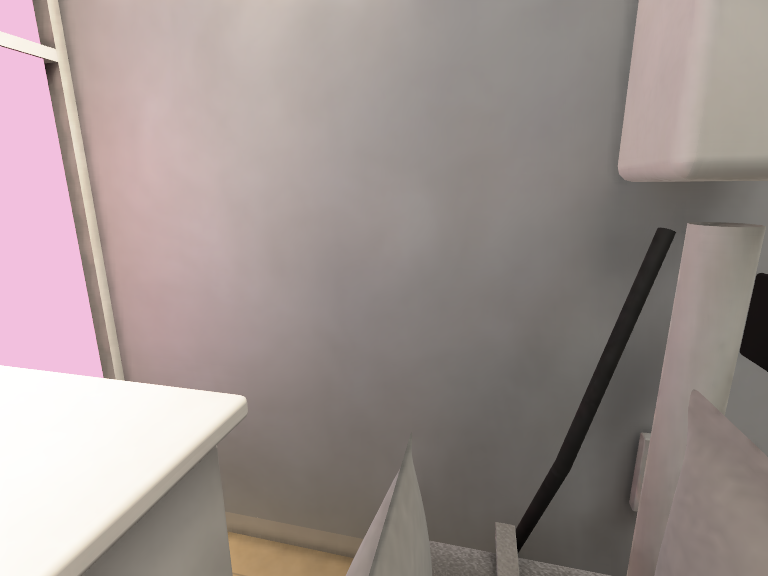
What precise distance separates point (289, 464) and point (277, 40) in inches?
45.08

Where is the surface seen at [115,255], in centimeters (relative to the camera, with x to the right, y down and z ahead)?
(-79.1, -9.6, 118.9)

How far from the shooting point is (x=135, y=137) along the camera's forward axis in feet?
3.547

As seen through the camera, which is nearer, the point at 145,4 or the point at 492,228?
the point at 492,228

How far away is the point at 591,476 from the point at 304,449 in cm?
77.6

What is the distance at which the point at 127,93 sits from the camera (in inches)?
41.58

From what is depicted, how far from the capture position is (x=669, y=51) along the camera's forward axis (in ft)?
1.890

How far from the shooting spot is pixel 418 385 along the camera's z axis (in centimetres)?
105.9

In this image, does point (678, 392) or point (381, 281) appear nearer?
point (678, 392)

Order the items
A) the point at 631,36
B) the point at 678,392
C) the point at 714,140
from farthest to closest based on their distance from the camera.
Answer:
the point at 631,36 → the point at 678,392 → the point at 714,140

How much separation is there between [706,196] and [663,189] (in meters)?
0.080

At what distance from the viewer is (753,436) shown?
2.942 ft

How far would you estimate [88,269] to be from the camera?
1186 millimetres

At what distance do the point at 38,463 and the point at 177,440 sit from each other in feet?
0.487

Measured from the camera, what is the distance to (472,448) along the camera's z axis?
1.065 m

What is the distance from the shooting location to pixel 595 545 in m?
1.048

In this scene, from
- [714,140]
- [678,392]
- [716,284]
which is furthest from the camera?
[678,392]

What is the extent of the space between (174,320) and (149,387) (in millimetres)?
595

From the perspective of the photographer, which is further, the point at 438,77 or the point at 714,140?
the point at 438,77

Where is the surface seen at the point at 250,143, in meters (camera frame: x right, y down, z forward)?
(-0.334, -0.362, 1.010)

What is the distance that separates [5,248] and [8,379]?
457 mm

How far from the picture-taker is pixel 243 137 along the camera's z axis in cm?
101.0

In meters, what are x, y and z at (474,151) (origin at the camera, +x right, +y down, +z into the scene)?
(0.200, -0.302, 0.893)
